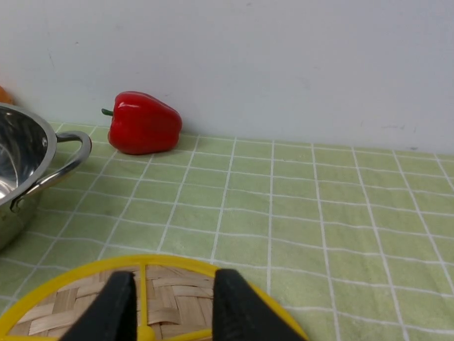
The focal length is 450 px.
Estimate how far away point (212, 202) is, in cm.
44.8
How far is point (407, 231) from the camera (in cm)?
39.4
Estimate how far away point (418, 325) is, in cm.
30.6
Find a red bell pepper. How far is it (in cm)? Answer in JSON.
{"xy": [145, 126], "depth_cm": 51.0}
